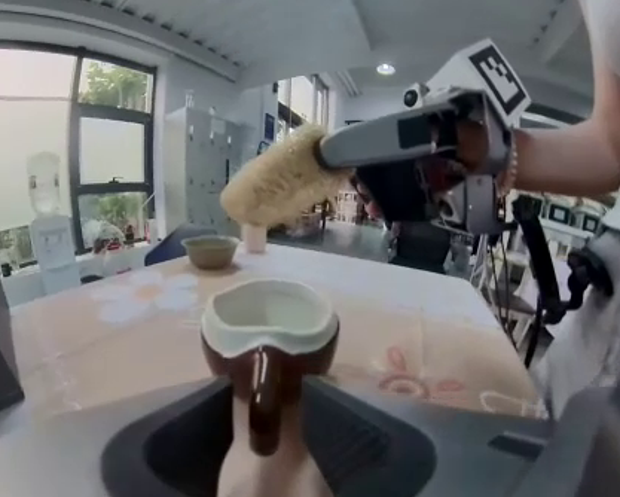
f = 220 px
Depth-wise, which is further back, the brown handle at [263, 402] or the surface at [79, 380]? the surface at [79, 380]
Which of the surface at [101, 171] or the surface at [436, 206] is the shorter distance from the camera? the surface at [436, 206]
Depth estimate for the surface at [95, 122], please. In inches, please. 59.1in
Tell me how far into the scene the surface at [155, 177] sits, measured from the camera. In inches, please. 86.2in
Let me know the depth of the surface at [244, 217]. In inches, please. 6.1in
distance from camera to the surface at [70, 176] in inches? 54.1in
